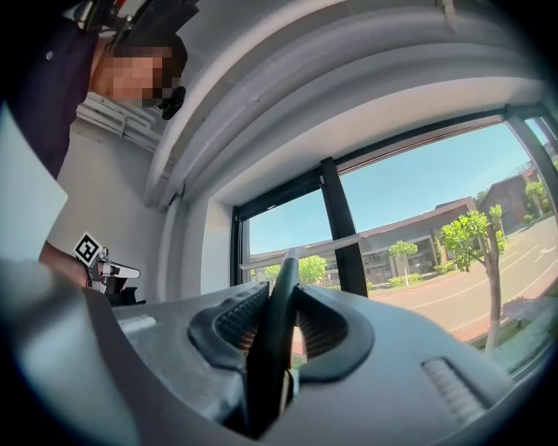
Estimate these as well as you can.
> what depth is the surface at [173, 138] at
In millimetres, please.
~619 mm
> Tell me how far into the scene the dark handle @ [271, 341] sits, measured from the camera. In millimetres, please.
~69 mm
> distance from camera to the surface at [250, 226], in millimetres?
~1116 mm
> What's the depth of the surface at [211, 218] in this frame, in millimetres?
~955 mm
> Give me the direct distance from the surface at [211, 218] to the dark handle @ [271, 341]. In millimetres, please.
~1039 mm
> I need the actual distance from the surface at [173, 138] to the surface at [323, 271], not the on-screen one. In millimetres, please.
~1197 mm
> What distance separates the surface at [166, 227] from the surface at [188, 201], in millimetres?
~370 mm
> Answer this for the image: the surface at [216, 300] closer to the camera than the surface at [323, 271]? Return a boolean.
true
